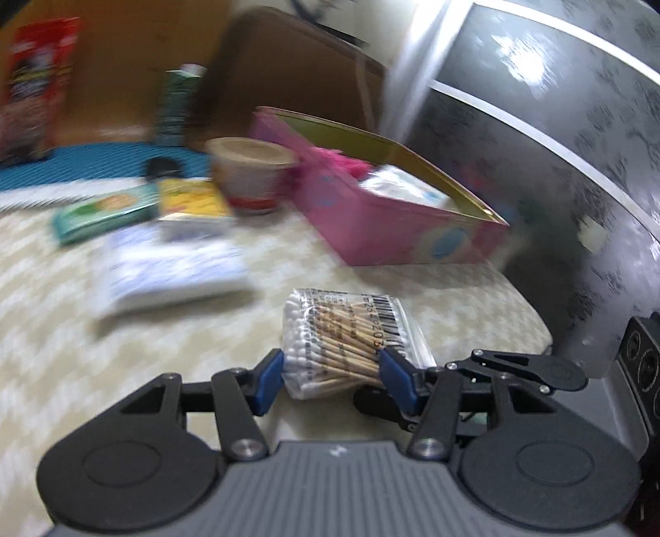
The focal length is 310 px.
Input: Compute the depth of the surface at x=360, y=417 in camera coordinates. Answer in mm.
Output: 159 millimetres
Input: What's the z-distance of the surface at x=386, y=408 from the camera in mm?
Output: 148 millimetres
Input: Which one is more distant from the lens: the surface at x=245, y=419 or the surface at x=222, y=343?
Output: the surface at x=222, y=343
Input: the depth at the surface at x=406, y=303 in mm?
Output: 263 millimetres
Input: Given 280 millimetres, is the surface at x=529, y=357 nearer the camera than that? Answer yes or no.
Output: yes
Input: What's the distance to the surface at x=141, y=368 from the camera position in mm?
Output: 128 millimetres
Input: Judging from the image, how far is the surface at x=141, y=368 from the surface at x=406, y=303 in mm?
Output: 210 millimetres
